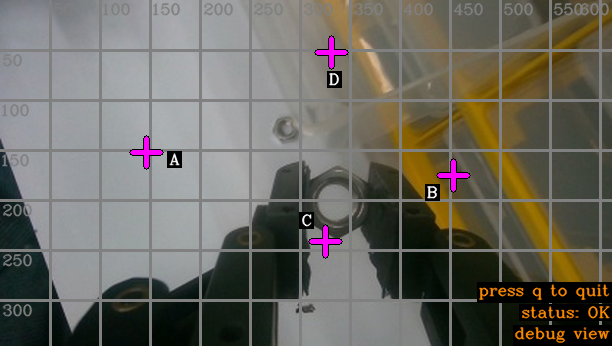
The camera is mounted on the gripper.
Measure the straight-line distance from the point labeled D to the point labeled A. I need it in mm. Around 198 millimeters
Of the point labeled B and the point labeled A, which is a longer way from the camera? The point labeled A
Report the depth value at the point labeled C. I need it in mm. Around 278 millimeters
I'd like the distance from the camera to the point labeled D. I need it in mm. Around 302 millimeters
